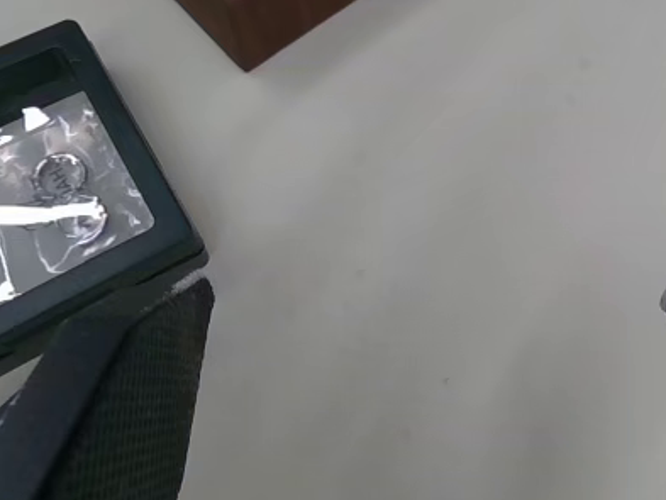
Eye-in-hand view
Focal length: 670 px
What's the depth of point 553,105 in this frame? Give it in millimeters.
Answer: 180 millimetres.
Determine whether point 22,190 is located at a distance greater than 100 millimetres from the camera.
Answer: Yes.
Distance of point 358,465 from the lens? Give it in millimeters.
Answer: 145 millimetres.
